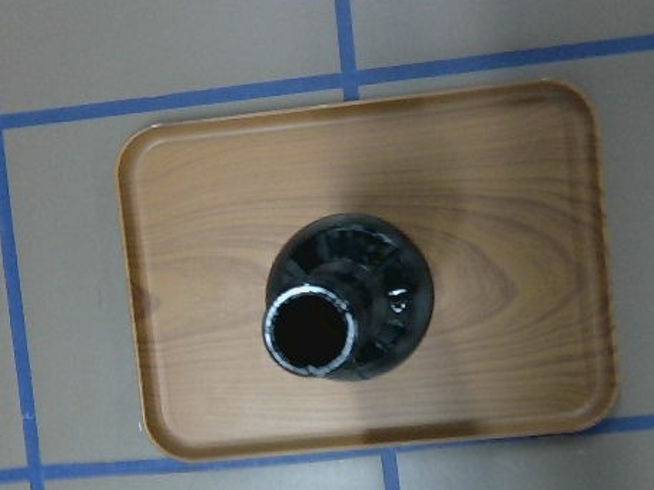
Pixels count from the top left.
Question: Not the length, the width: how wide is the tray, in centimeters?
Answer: 31.1 centimeters.

